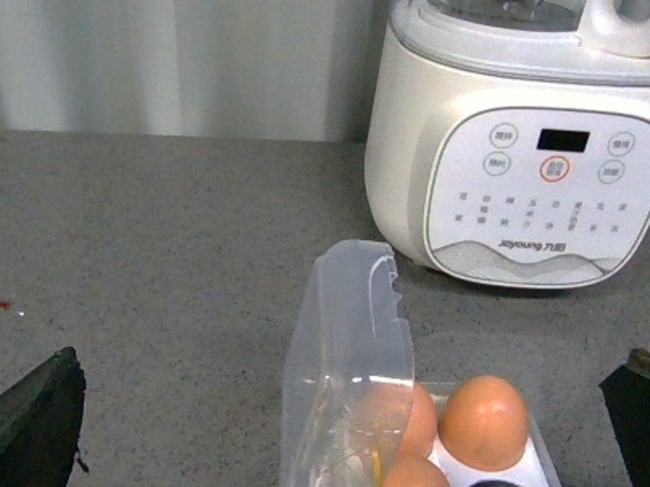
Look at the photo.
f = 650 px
Depth reading at the point at x=204, y=21? In millimeters, please.
=> Approx. 630 mm.
how far away is the point at x=541, y=391 from the camera in this shot
In millimeters, please.
=> Approx. 420 mm.
What's the camera's distance to the point at x=436, y=28? In millimeters, please.
=> Approx. 444 mm.
please estimate depth for the point at x=145, y=379
In millimeters, please.
=> Approx. 389 mm.
